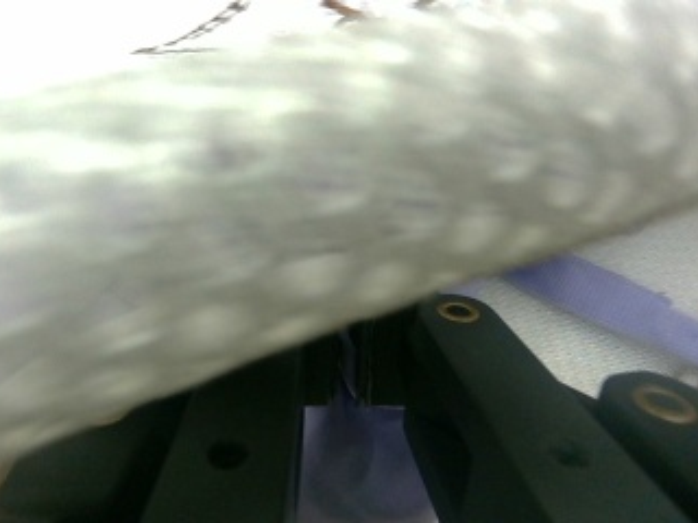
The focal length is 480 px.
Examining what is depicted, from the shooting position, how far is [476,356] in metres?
0.069

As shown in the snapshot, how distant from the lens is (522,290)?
0.133 m

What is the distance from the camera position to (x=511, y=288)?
13.4 cm

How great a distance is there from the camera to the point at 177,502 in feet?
0.142

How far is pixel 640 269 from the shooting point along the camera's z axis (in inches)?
5.35

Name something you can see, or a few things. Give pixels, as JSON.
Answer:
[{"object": "purple strip", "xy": [629, 312]}]

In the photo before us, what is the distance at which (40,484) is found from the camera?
1.78 inches

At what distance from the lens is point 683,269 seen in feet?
0.443
